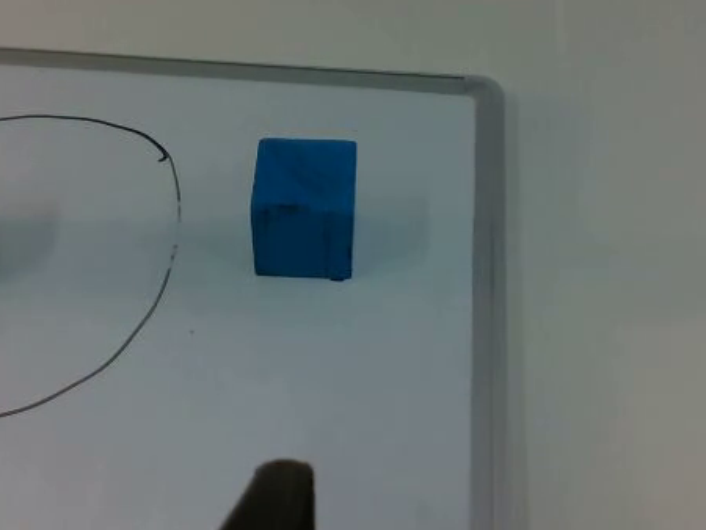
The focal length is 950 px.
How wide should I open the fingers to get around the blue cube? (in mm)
48 mm, roughly.
